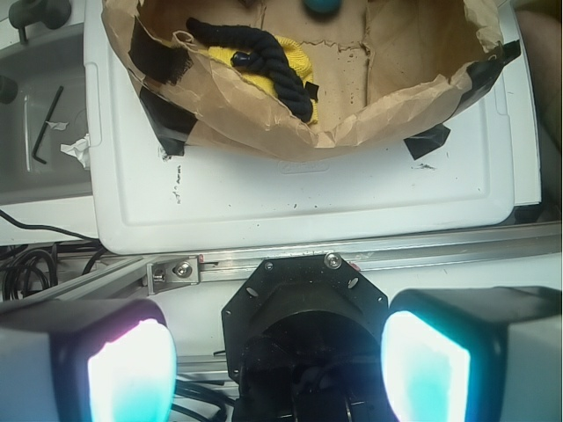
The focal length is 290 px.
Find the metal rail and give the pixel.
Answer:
[369, 251]

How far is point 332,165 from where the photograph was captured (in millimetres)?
277

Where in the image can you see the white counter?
(308, 193)

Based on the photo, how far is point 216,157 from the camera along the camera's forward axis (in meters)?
0.282

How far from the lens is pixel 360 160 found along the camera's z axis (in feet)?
0.904

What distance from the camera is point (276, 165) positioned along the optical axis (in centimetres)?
28.0

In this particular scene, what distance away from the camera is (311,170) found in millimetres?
278
